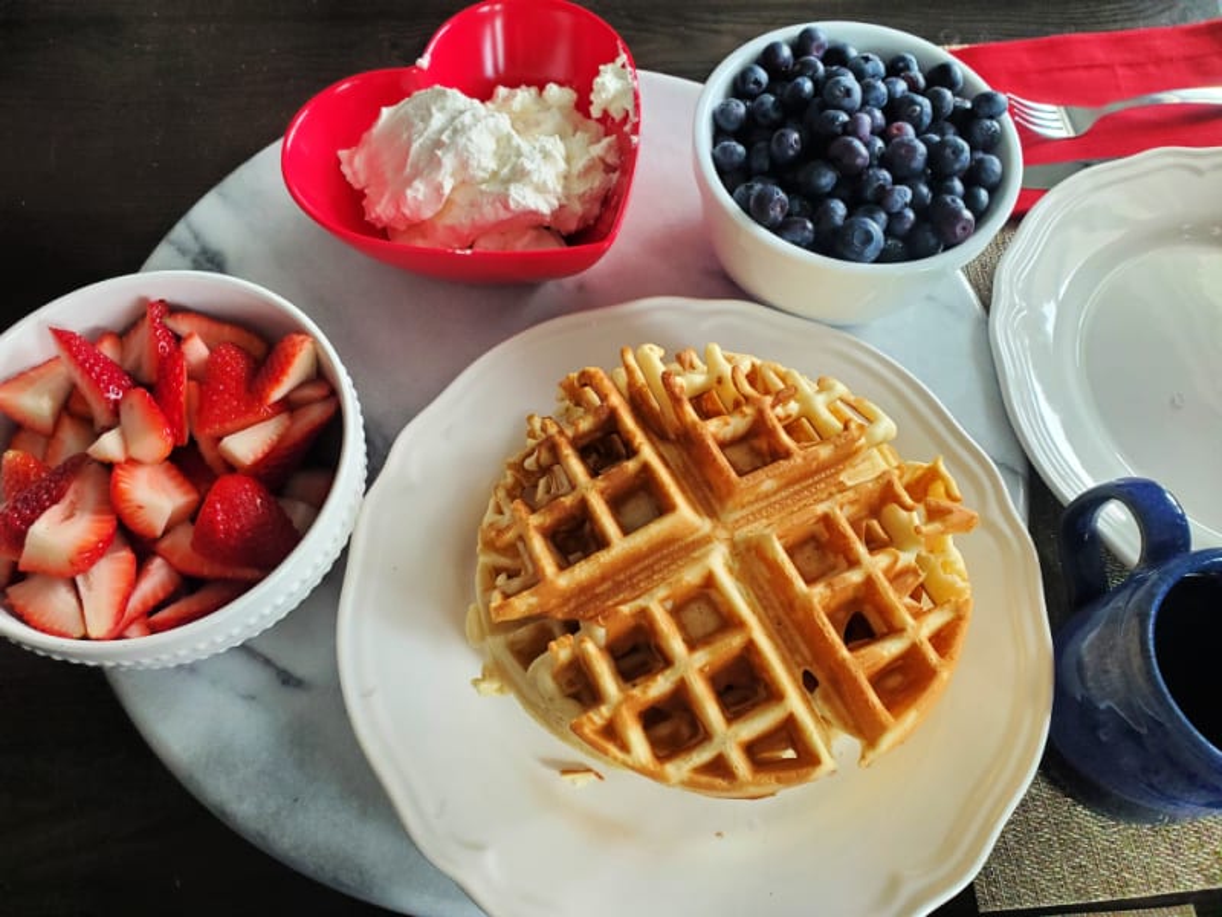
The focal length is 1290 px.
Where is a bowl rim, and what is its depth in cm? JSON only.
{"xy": [817, 259], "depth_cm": 51.0}
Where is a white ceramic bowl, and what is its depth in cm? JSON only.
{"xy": [813, 269], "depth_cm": 51.4}
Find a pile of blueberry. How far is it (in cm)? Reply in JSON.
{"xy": [857, 149], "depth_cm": 50.3}
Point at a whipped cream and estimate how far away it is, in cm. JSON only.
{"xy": [489, 165], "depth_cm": 53.6}
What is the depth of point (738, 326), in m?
0.549
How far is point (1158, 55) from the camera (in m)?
0.675
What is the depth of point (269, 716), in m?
0.506
